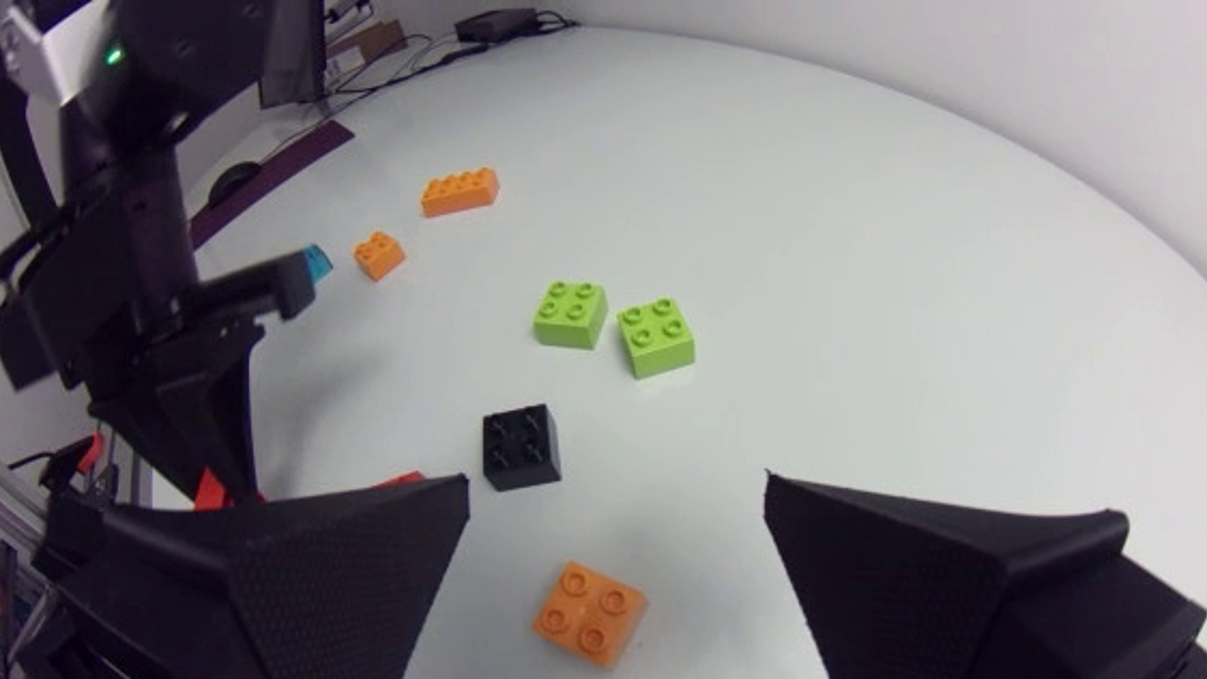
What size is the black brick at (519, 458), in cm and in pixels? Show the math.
Actual span: about 3.5 cm
Edges: (510, 411), (525, 485)
Span in the image = sqrt((525 - 510)^2 + (485 - 411)^2) = 76 px
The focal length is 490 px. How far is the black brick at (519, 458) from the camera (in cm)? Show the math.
Depth = focal length * actual span / span in the image = 490 * 3.5 / 76 = 22.6 cm
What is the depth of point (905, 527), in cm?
6.1
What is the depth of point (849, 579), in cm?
7.5
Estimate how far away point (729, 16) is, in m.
0.609
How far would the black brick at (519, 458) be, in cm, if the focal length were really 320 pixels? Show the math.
Depth = focal length * actual span / span in the image = 320 * 3.5 / 76 = 14.7 cm
